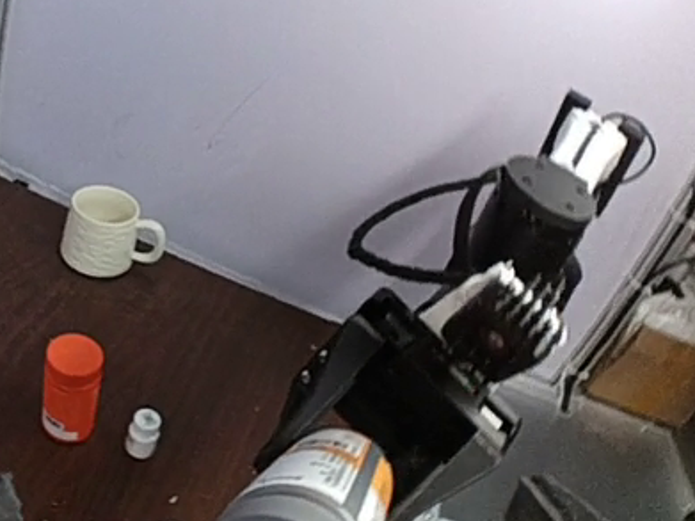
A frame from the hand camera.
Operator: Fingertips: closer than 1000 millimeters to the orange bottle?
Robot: Yes.
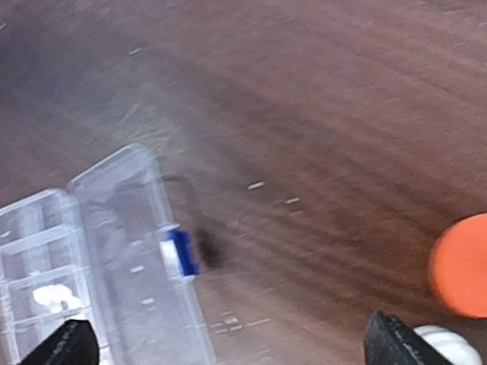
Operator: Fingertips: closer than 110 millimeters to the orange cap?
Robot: No.
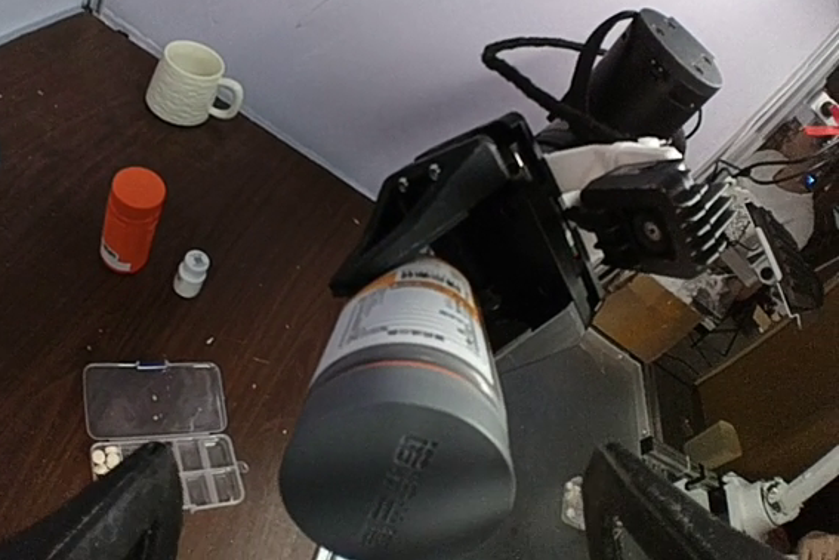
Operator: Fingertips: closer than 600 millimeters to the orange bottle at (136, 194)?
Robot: Yes.
